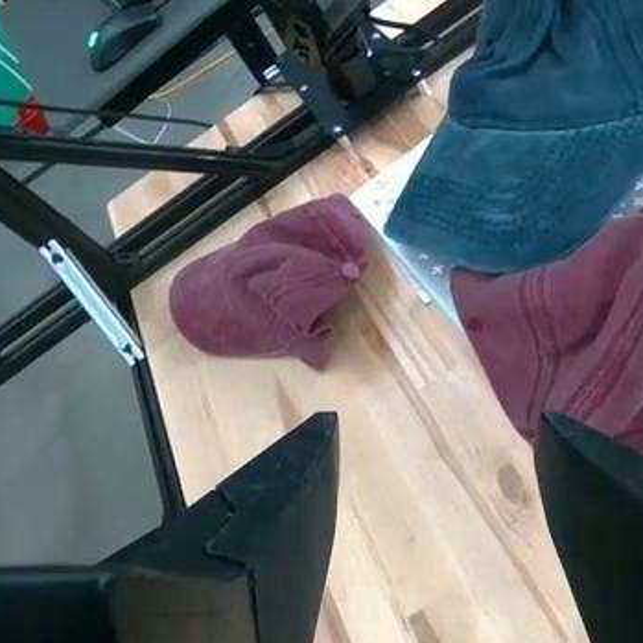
You're trying to reach the blue hat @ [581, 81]. Move left or right? Return JSON.
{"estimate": "right"}
Advance the TCP 400 millimeters along its approach direction: would it remain short of the blue hat? Return JSON.
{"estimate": false}
To aim at the blue hat, must I shift up or down in what my camera sees? Return JSON.
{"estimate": "up"}
